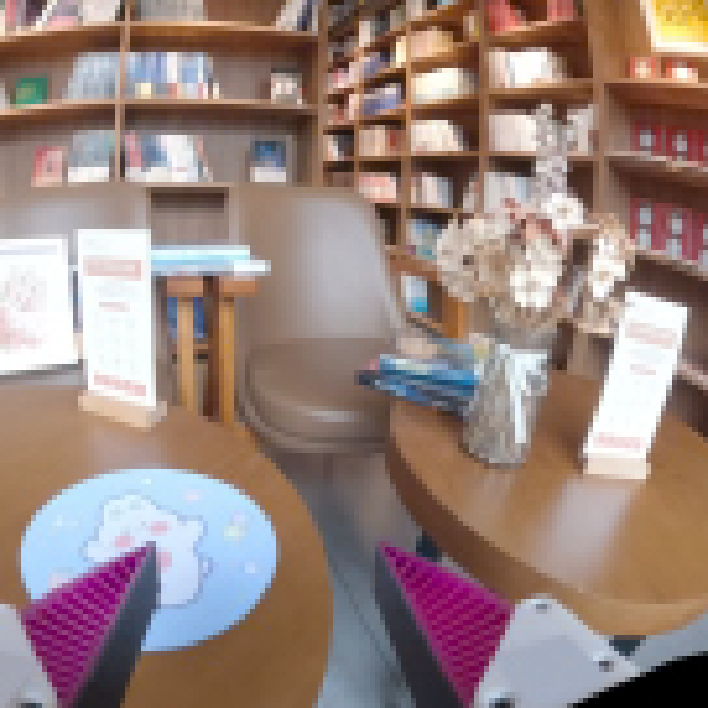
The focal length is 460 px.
Operator: Is the gap between the camera and the chair located at [325, 320] smaller than 0.7 meters?
Robot: No.
Operator: What's the z-distance of the spot at pixel [96, 367] from the camera, in m?
Robot: 0.5 meters.
Operator: What's the straight distance from the spot at pixel [273, 127] over to the chair located at [325, 320], in m?
Robot: 1.4 meters.
Operator: Quick one: the spot at pixel [340, 273] or the spot at pixel [471, 163], which is farther out from the camera?
Robot: The spot at pixel [471, 163].
